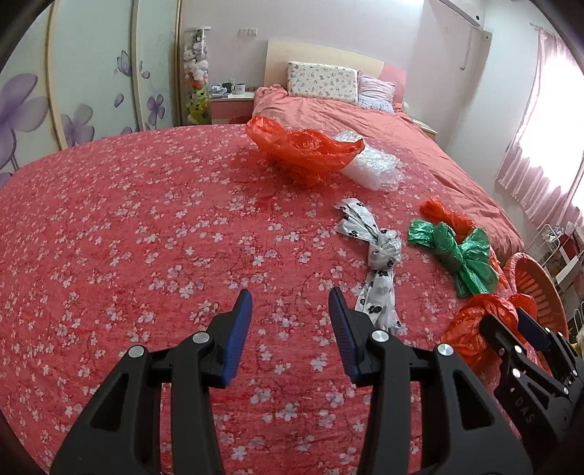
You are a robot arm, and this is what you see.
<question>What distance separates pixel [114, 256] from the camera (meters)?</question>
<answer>Its depth is about 0.158 m.</answer>
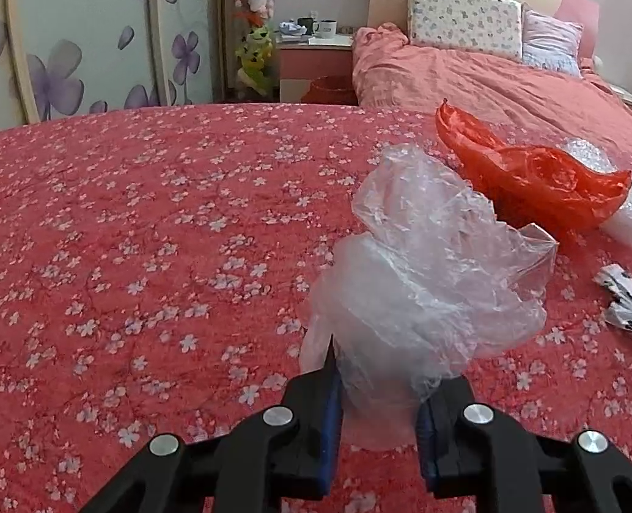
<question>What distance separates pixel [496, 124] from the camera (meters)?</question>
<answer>Its depth is about 0.385 m.</answer>
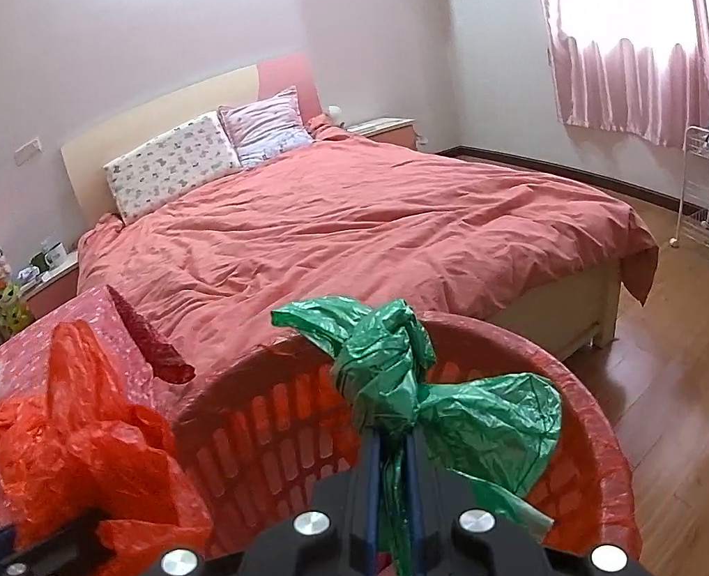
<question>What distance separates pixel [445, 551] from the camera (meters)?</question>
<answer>Its depth is about 0.068 m.</answer>
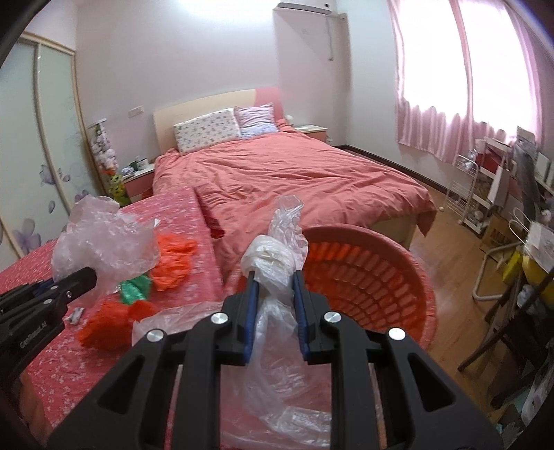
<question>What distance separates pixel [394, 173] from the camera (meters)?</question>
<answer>Its depth is about 1.059 m.</answer>
